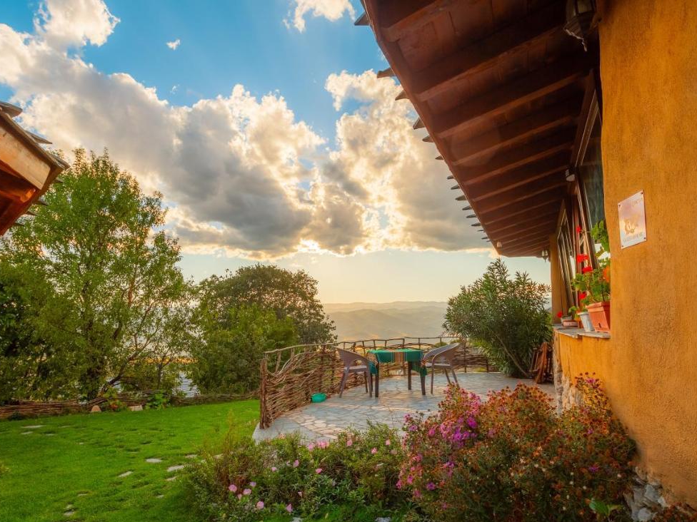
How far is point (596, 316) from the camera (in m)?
3.171
